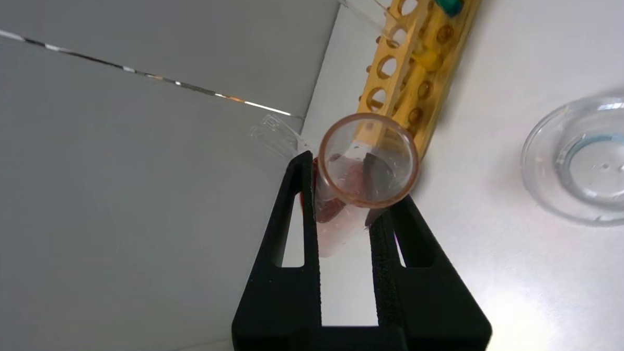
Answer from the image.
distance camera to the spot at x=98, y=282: 42.7 centimetres
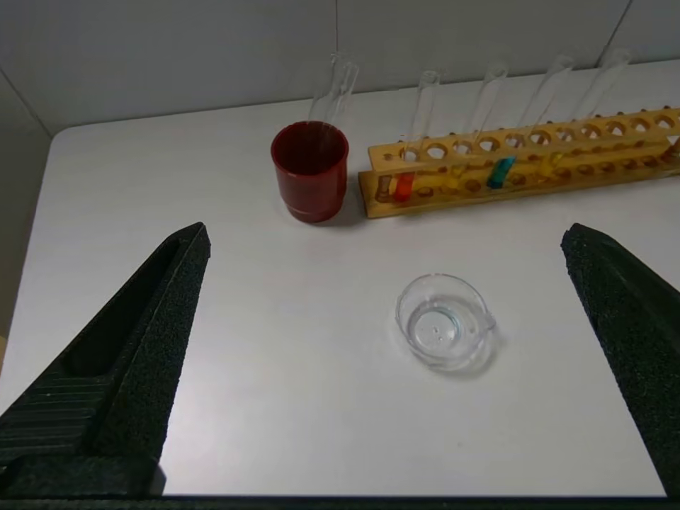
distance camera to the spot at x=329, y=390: 43.9 centimetres
